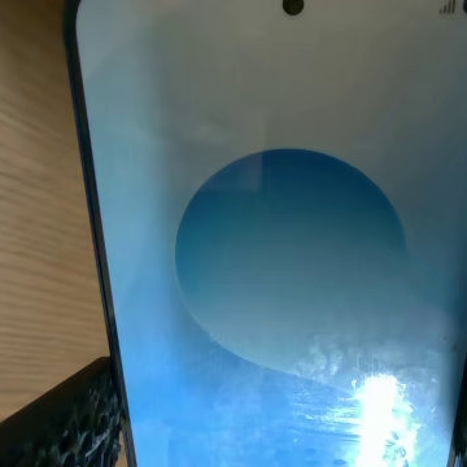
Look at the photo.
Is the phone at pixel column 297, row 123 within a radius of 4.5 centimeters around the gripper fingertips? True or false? false
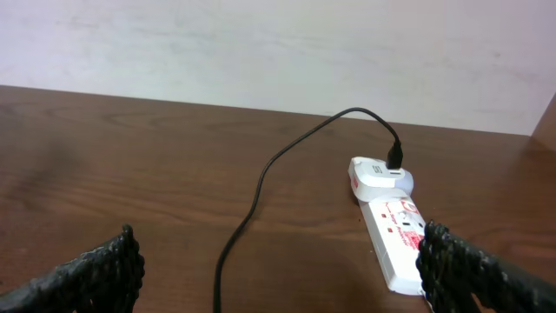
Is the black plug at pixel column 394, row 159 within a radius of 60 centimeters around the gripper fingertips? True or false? true
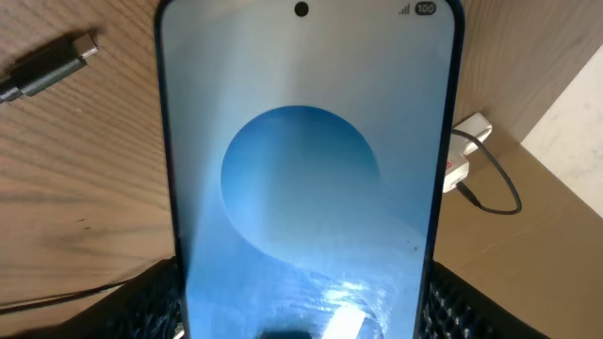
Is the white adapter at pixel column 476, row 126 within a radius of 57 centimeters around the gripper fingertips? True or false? true
